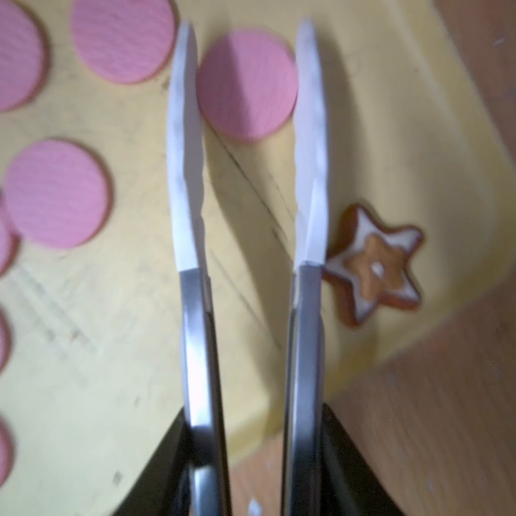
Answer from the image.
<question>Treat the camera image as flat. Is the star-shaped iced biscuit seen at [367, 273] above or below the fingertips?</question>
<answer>Above.</answer>
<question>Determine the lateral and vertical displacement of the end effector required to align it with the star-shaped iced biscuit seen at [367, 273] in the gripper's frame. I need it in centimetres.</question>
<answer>5 to the right, then 3 up</answer>
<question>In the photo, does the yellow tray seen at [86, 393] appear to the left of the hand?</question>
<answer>Yes.</answer>
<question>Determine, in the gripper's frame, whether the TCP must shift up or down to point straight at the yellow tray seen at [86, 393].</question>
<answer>down</answer>
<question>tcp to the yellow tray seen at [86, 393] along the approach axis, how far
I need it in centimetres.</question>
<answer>3</answer>
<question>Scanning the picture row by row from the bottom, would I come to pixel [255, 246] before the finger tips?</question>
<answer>No.</answer>
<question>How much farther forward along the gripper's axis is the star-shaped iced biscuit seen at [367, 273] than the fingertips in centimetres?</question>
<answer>4</answer>
